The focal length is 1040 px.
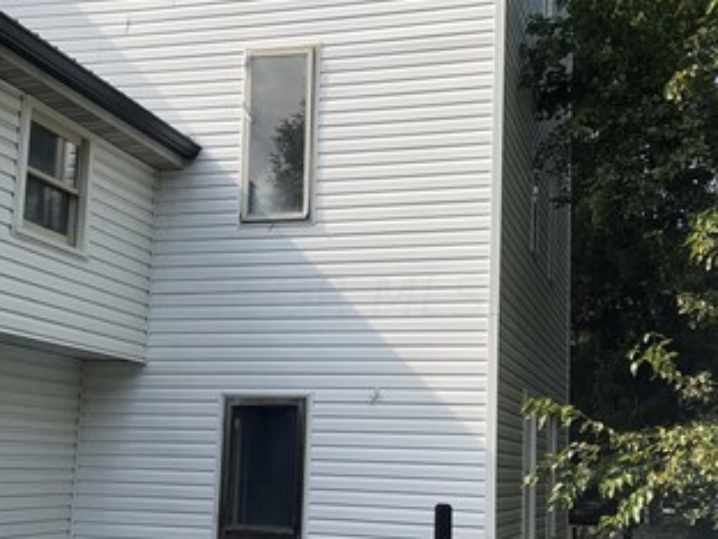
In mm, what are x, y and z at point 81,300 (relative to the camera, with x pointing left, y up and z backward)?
(1984, -223, -7364)

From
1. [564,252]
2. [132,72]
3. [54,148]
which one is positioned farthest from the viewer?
[564,252]

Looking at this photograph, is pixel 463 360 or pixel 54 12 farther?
pixel 54 12

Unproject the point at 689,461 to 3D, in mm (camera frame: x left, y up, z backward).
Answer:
(-2455, -1432, -7739)

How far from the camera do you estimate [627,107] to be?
945 cm

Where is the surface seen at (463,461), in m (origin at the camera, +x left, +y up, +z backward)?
(-0.75, -1.39, -7.46)

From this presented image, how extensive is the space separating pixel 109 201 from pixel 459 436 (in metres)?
3.15

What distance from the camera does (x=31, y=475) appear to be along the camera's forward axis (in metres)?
7.76

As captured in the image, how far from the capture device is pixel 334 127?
324 inches

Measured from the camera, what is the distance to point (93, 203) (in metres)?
7.61

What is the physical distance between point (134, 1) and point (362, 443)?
166 inches

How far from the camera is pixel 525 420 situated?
9.11 m

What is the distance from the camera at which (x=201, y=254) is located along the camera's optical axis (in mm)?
8354

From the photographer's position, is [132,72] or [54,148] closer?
[54,148]

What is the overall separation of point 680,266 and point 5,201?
5.85m

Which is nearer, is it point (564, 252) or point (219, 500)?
point (219, 500)

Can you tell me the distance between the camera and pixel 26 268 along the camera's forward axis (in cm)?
675

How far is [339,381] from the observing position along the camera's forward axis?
7.83 m

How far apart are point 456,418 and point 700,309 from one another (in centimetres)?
228

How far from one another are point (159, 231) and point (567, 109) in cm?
418

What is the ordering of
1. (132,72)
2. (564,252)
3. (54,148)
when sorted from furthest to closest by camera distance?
(564,252) > (132,72) > (54,148)

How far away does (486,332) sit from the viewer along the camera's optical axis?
7631 millimetres

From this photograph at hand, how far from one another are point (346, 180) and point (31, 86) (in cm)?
251
